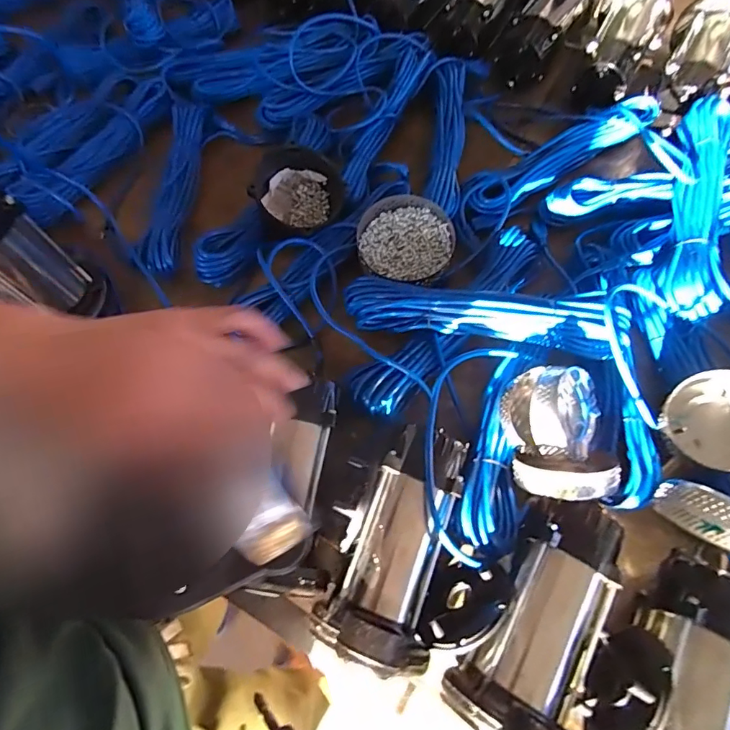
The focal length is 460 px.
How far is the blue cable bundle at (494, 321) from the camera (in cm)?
59.0
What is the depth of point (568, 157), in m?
0.71
